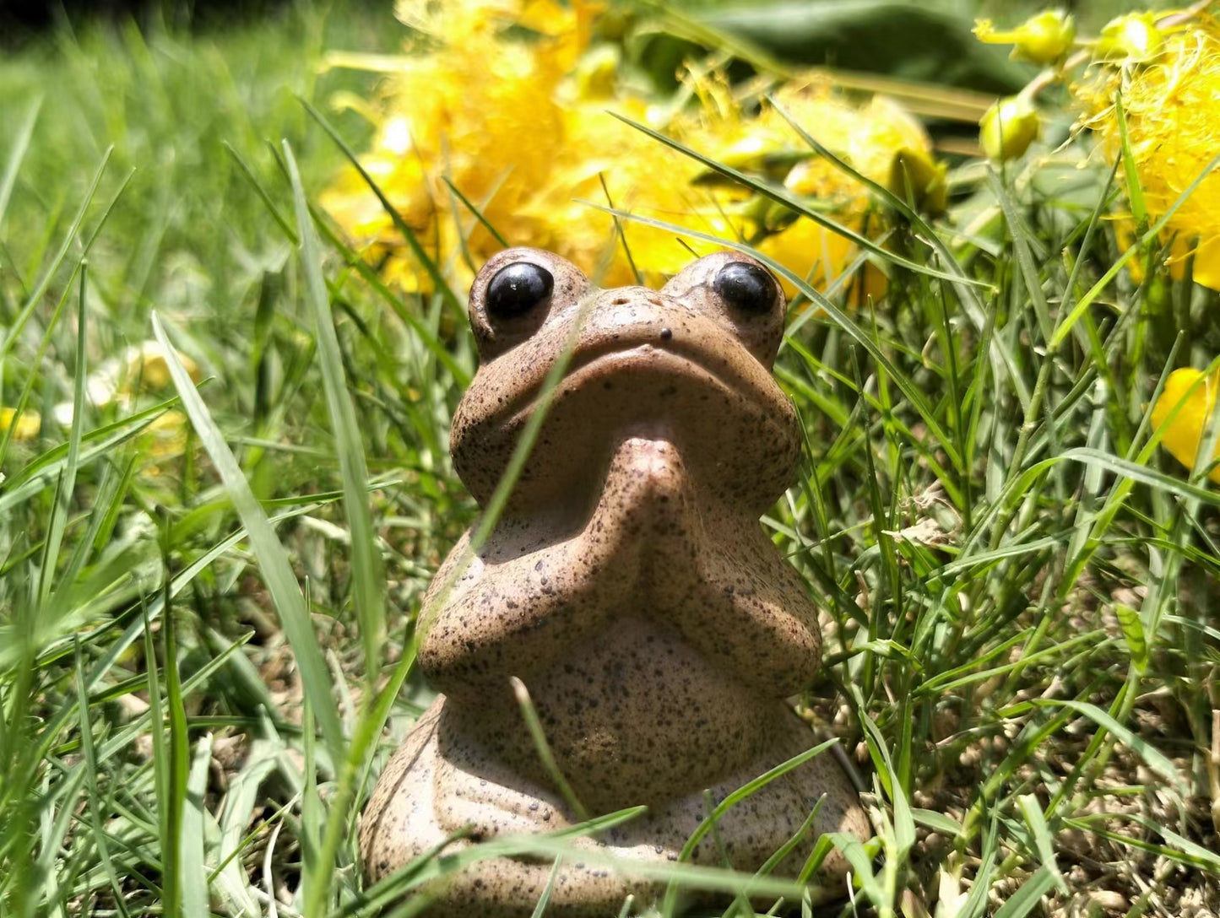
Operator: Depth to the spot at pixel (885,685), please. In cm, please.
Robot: 30.1 cm
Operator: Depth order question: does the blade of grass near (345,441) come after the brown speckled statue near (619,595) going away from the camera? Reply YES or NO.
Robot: NO
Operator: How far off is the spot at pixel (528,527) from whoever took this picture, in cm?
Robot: 27.4 cm
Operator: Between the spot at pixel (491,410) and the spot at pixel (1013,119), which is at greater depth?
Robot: The spot at pixel (1013,119)
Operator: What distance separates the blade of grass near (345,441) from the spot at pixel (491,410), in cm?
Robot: 4.8 cm
